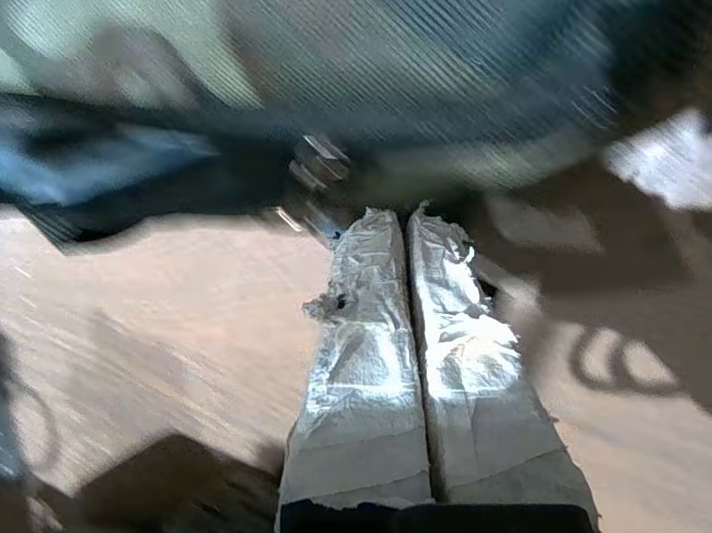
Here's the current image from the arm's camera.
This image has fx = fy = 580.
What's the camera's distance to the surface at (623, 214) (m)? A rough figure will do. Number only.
0.25
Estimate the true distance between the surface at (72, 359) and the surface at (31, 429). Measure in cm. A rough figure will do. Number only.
12
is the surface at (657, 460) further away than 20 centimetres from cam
yes
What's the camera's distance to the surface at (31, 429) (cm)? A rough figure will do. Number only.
54
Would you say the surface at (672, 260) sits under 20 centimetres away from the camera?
no
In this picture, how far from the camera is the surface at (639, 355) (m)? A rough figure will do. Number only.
0.27
